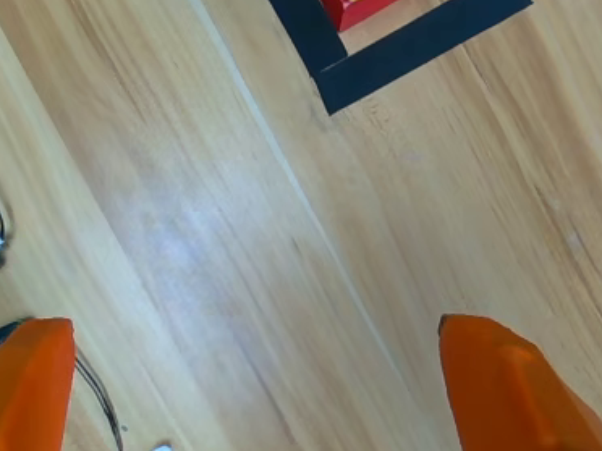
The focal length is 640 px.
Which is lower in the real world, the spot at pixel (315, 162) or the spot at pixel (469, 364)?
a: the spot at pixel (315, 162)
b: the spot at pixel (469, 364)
a
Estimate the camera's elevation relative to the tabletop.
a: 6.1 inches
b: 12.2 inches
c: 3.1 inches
b
